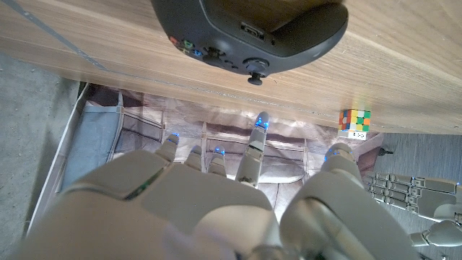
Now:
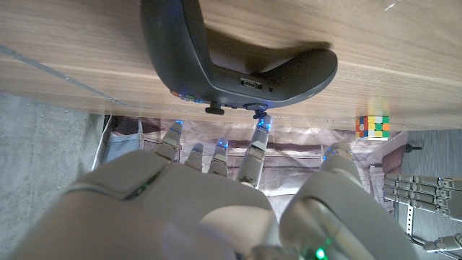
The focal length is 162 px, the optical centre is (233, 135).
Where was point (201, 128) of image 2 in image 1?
[187, 108]
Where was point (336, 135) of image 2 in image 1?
[319, 130]
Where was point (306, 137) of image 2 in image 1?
[291, 130]
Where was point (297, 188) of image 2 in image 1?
[278, 178]
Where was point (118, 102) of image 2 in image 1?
[94, 62]
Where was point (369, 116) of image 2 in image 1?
[353, 110]
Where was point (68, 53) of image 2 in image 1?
out of view
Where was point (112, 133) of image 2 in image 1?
[87, 103]
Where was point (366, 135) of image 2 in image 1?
[348, 128]
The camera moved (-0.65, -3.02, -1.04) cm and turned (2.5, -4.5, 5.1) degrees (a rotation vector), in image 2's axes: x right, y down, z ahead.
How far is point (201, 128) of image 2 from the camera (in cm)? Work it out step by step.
In image 1: (187, 108)
Lens distortion: small
With the camera's turn undone = (187, 108) rotated by (-2.5, 4.5, -5.1) degrees = (199, 119)
Disparity in y = 119 - 128 = -9 px, too small to triangulate
Depth by eye ≈ 73.1 cm
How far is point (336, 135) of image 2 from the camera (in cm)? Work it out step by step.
In image 1: (319, 130)
Lens distortion: small
With the camera's turn undone = (319, 130) rotated by (-2.5, 4.5, -5.1) degrees = (335, 128)
Disparity in y = 128 - 135 = -7 px, too small to triangulate
Depth by eye ≈ 90.8 cm
